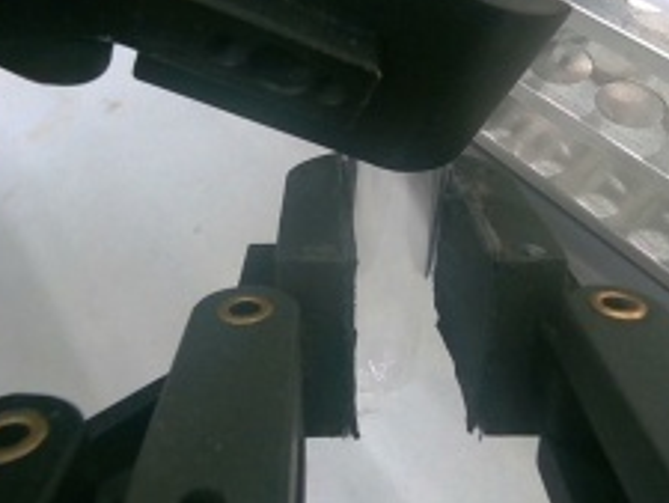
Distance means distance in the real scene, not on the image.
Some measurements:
The Euclidean distance from the point at (637, 19) to the point at (486, 439) measures 108 mm.
Looking through the camera, the point at (486, 439) is about 167 mm away.
Between the point at (99, 355) and the point at (637, 19), the object deeper in the scene is the point at (99, 355).
